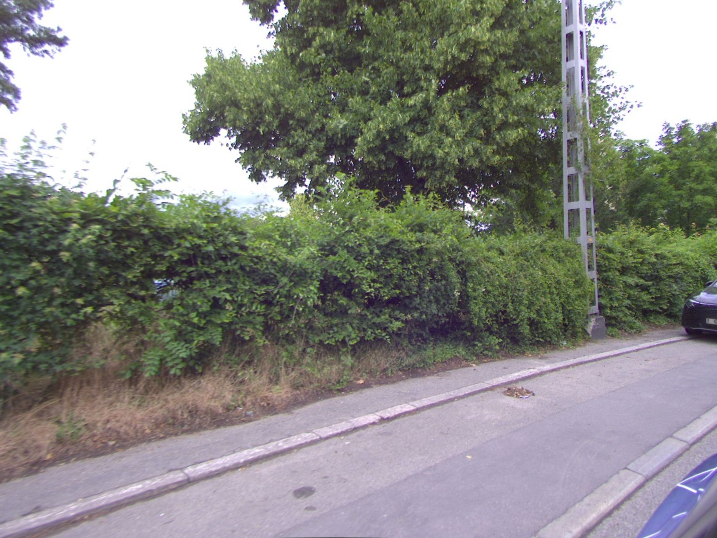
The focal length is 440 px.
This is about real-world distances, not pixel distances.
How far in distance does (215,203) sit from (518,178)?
10.5 m

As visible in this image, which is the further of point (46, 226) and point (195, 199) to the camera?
point (195, 199)

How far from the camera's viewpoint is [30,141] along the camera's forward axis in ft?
10.4

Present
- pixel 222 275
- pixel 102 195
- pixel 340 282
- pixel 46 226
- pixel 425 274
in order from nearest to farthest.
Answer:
pixel 46 226, pixel 102 195, pixel 222 275, pixel 340 282, pixel 425 274

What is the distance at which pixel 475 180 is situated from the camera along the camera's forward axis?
35.7ft

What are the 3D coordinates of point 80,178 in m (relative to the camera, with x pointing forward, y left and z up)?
(3.70, 2.40, 0.75)

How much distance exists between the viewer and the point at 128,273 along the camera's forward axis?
12.2 feet

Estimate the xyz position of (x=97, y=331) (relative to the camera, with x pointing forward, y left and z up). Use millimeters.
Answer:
(3890, 2354, -543)

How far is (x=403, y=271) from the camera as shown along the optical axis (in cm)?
578

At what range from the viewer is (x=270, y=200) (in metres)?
4.75

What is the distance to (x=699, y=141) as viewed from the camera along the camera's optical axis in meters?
22.0

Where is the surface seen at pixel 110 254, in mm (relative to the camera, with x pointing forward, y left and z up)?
(3593, 2059, 118)

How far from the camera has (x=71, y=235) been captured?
10.6 feet

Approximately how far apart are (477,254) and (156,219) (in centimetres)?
458

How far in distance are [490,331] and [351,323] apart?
8.95 ft

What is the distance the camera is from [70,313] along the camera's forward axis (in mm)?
3308

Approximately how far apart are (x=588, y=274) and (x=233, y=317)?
6.60 meters

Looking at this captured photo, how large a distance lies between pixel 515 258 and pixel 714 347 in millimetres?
4237

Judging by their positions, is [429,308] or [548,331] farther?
[548,331]

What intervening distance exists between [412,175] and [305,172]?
2.54 m

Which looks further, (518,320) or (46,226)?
(518,320)

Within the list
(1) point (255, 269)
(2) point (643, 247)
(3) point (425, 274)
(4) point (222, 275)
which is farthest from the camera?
(2) point (643, 247)

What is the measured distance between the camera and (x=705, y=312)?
9085mm
